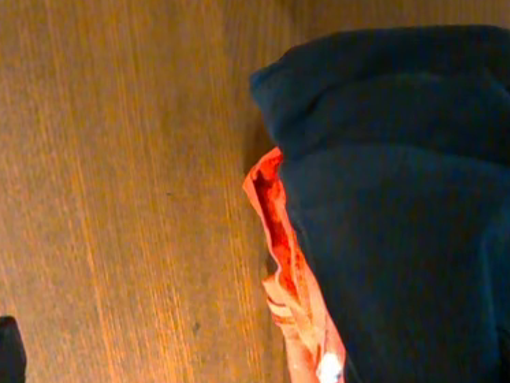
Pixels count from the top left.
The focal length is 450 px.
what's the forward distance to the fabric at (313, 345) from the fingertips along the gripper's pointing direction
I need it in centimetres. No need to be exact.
approx. 14 cm
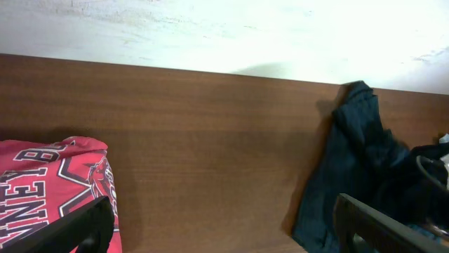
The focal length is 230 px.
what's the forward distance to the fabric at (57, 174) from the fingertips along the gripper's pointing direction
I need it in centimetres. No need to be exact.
approx. 18 cm
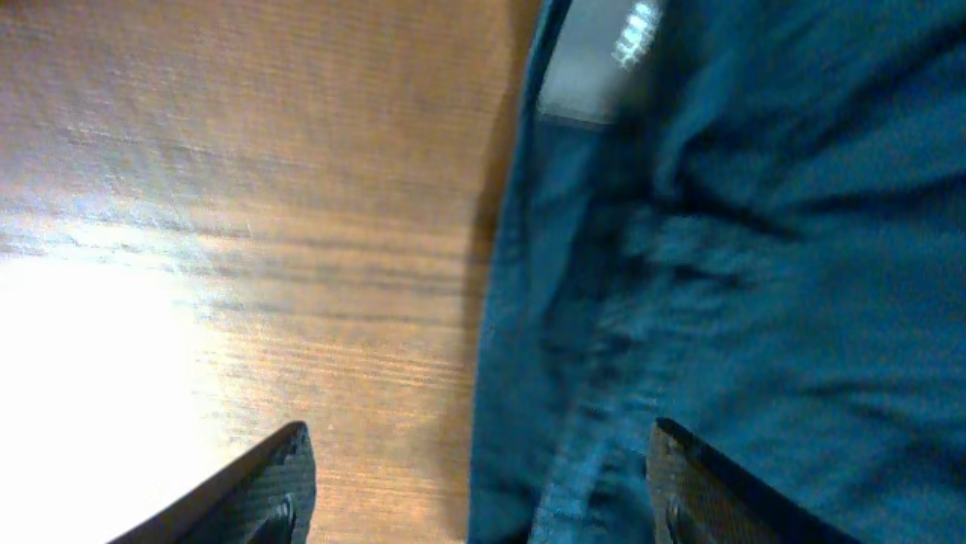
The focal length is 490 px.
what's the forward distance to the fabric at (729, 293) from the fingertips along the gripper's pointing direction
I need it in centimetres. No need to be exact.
approx. 5 cm
